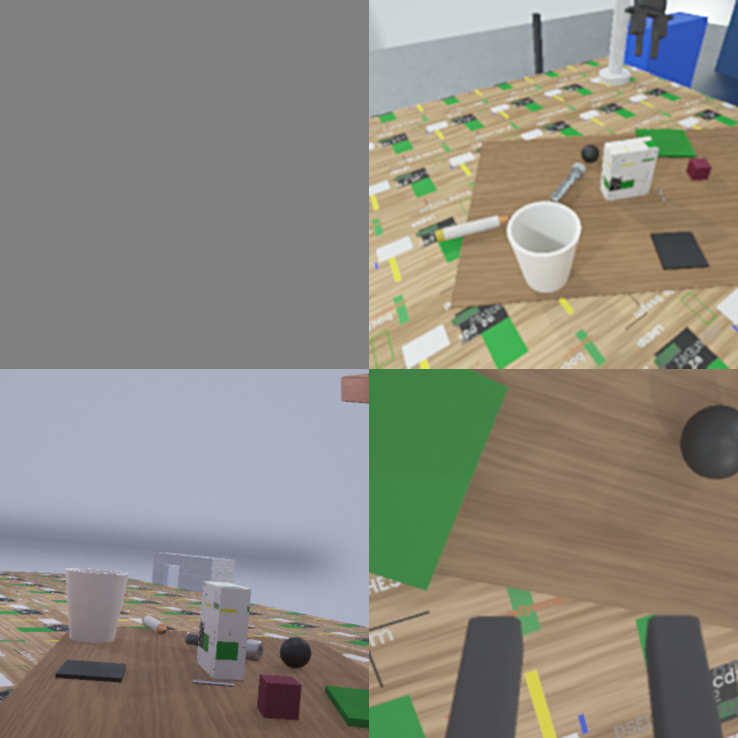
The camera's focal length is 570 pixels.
**Question:** camera to the ball at column 717, row 443 distance pls
Give it in centimeters. Round it.
**Answer:** 26

**Question:** The point at column 732, row 564 and the point at column 491, row 427: which is further from the camera?
**Answer:** point at column 732, row 564

**Question:** What's the straight distance from the ball at column 717, row 443 over to the point at column 438, row 546 in centimeters? Round it.
**Answer:** 14

**Question:** How far is the point at column 438, row 546 from where the picture was taken in centimeters? Round it.
**Answer:** 27

**Question:** How far does the point at column 438, row 406 lie from the point of view of this shot in centimeters? Round it.
**Answer:** 26

**Question:** In three-dimensional space, how far apart are the point at column 423, row 507 and the point at column 393, row 648 in centimeters? Round it.
**Answer:** 8

